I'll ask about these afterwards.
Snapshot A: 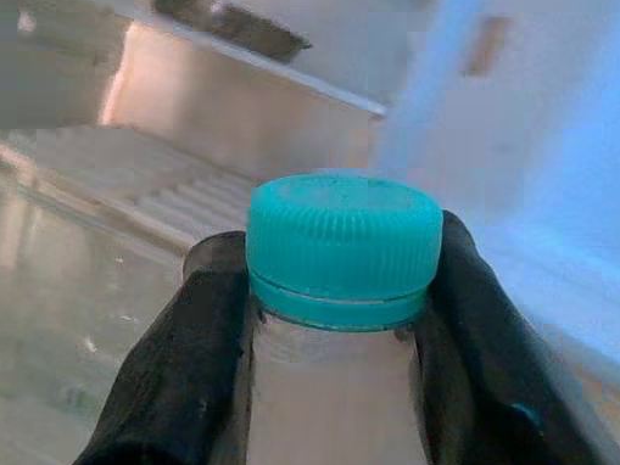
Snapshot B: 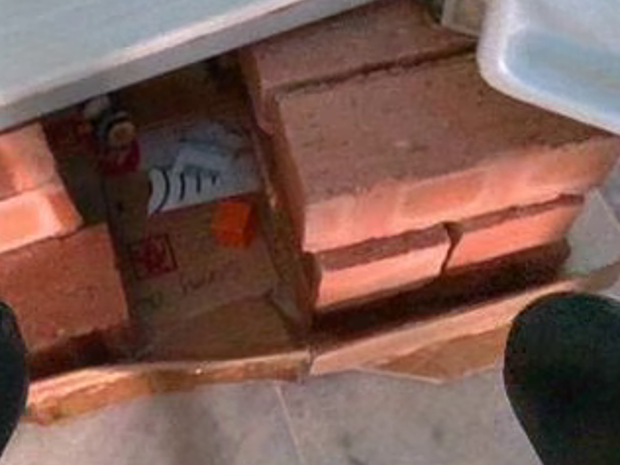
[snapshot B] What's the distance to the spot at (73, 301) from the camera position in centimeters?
56.1cm
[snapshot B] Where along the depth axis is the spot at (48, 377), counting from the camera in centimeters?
56.1cm
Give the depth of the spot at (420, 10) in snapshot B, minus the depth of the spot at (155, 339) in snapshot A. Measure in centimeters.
45.6cm
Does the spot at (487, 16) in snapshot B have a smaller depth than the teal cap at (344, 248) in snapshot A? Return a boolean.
False
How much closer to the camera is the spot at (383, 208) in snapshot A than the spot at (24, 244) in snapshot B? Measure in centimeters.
50.9cm
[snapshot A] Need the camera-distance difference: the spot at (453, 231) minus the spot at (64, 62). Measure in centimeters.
-42.8cm
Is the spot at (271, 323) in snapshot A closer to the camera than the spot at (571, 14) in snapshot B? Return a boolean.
True
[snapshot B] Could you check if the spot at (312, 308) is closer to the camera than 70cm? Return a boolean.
True
